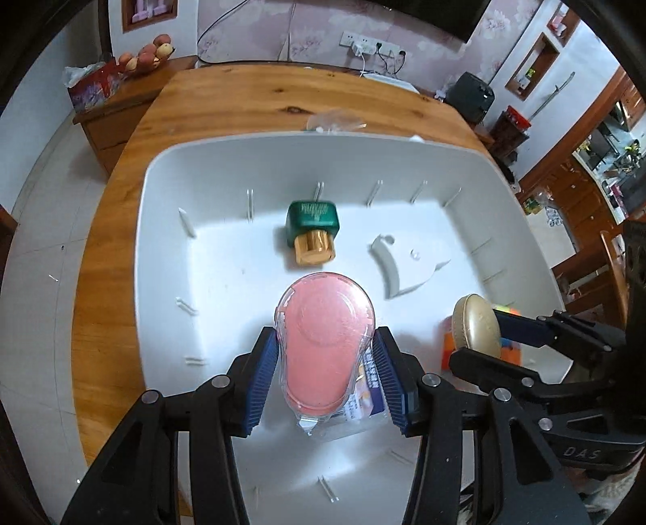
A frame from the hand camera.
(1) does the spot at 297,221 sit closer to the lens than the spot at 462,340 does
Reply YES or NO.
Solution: NO.
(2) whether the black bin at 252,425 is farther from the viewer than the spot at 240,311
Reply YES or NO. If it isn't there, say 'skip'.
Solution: skip
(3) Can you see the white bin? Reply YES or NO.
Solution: YES.
